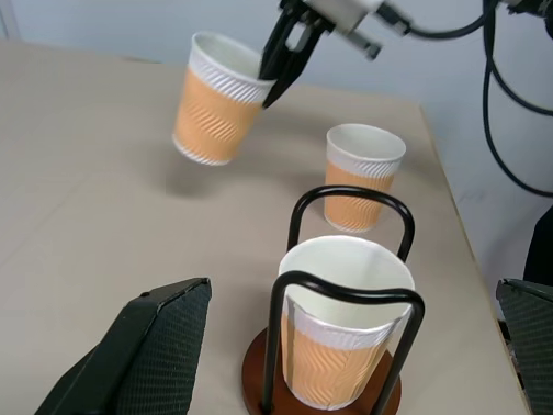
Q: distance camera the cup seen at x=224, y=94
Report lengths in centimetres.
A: 33.0
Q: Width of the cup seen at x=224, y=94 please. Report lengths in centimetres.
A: 6.2
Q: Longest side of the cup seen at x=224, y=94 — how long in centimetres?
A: 10.4
